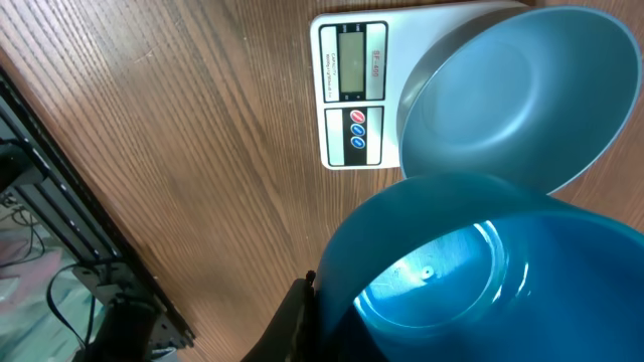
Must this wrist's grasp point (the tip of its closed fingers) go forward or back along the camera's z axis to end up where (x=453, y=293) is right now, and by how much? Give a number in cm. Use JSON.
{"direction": "forward", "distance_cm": 2.3}

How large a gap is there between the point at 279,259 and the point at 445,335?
36.3 cm

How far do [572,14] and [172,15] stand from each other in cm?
28.1

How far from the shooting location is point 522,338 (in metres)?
0.110

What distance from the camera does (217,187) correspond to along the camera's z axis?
37.3cm

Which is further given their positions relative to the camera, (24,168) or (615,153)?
(615,153)

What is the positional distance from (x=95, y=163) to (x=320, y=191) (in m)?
0.242

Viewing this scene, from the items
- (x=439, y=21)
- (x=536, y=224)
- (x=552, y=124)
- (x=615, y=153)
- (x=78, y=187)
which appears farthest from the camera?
(x=615, y=153)

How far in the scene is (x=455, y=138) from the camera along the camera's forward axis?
0.310 m

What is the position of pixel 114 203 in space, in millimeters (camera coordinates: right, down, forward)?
(-241, 25, 374)

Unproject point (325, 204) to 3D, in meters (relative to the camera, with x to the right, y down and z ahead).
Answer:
(0.002, 0.028, 0.403)

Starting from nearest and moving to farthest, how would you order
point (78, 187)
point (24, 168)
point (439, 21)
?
point (439, 21), point (24, 168), point (78, 187)

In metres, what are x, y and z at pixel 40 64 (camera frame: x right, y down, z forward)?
(-0.239, -0.099, 0.274)

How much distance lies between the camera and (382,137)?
0.326 meters

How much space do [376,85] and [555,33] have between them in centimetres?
13.4

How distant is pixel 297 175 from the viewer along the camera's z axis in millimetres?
372

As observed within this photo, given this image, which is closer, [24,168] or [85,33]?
[85,33]

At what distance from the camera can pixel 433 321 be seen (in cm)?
12.0

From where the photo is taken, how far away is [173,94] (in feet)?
0.985

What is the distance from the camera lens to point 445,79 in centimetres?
27.5

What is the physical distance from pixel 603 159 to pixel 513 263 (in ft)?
1.314

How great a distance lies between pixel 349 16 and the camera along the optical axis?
0.257 meters

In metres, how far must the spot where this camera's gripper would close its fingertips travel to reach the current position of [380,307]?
0.030

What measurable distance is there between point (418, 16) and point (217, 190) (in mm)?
269

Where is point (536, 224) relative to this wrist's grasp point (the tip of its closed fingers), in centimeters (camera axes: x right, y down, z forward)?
(6.8, -2.0, 0.7)

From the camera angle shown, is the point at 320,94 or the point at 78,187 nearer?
the point at 320,94

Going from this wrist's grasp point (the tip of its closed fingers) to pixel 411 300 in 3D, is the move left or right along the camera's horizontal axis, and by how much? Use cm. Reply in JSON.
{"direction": "right", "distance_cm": 3.2}
